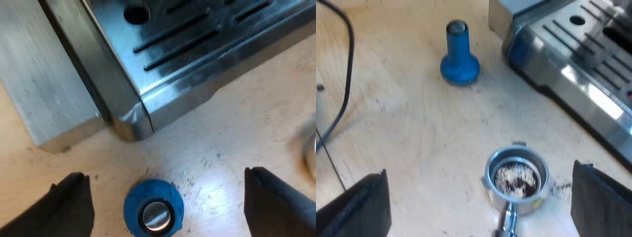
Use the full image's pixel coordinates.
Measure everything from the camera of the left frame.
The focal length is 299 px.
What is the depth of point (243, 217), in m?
0.265
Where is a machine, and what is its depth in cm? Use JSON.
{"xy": [197, 49], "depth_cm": 22.8}
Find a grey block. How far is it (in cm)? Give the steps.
Position in the image: (39, 84)
Edge pixels: (7, 91), (67, 55)
Size in pixels = sqrt((67 - 7)^2 + (91 - 55)^2) = 70 px
Physical size ≈ 5.0 cm
Depth = focal length * physical size / size in pixels = 299 * 5.0 / 70 = 21.4 cm
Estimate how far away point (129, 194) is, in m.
0.246
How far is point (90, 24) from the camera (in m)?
0.227
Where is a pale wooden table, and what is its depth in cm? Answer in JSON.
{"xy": [237, 123], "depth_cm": 28.0}
